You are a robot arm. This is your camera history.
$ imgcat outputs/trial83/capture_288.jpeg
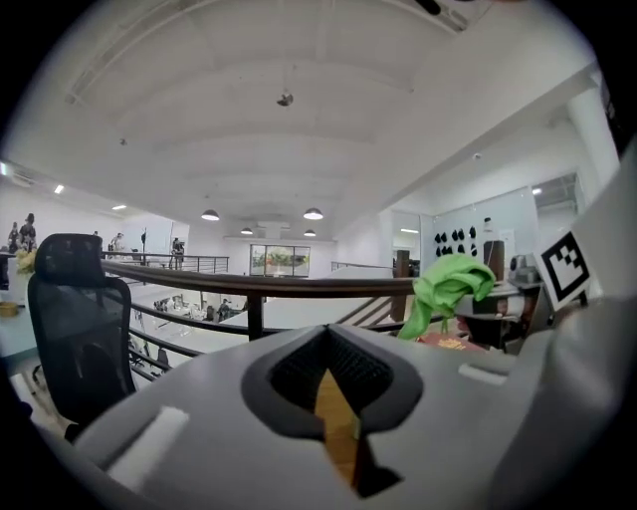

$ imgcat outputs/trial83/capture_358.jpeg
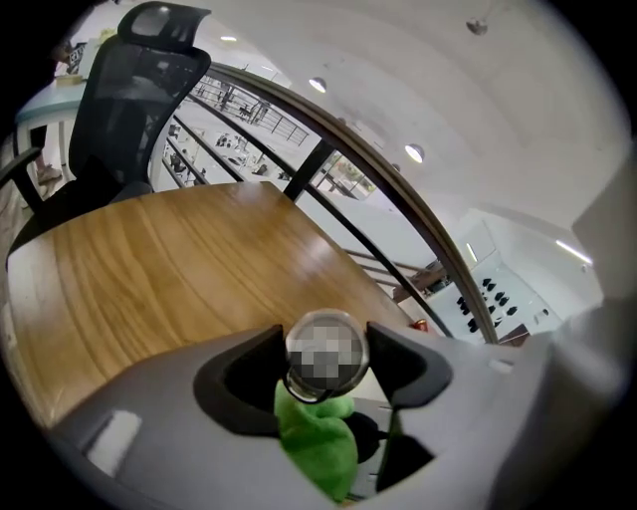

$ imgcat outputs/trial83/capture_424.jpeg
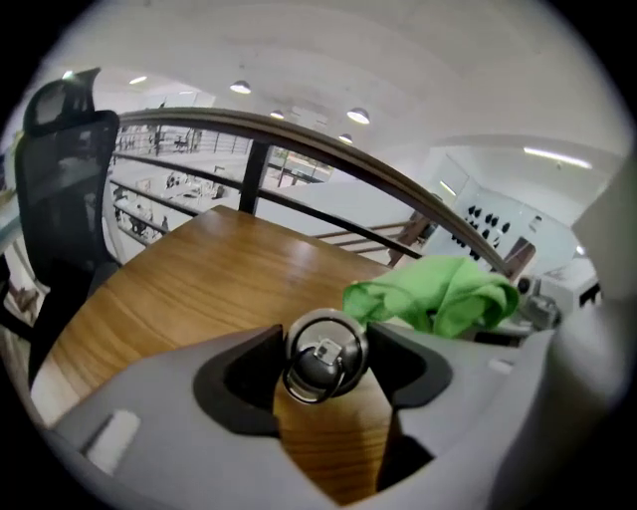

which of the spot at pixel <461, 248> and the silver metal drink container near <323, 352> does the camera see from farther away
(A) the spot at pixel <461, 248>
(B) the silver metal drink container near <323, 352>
(A) the spot at pixel <461, 248>

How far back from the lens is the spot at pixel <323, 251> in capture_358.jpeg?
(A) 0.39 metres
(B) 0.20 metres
(A) 0.39 metres

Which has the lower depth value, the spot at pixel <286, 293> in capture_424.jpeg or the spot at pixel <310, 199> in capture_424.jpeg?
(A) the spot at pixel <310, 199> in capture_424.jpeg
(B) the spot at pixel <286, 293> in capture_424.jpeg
(B) the spot at pixel <286, 293> in capture_424.jpeg

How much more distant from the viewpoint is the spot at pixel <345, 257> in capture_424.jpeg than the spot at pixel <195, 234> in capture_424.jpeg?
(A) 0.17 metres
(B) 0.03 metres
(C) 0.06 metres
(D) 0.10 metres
(A) 0.17 metres

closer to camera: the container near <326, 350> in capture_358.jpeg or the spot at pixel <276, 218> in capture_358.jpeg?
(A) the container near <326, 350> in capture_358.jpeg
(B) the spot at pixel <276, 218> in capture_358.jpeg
(A) the container near <326, 350> in capture_358.jpeg

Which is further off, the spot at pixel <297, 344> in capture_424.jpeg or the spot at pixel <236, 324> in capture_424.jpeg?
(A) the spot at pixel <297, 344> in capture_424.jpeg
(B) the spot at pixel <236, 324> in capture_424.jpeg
(B) the spot at pixel <236, 324> in capture_424.jpeg

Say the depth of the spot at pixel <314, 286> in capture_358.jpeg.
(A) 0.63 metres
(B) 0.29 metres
(B) 0.29 metres

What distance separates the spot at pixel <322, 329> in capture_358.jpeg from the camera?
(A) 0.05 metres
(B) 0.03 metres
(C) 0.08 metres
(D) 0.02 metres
(C) 0.08 metres

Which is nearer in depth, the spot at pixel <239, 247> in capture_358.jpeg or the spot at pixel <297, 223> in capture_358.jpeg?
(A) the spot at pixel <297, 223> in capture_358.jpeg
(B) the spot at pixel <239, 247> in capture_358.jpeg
(B) the spot at pixel <239, 247> in capture_358.jpeg

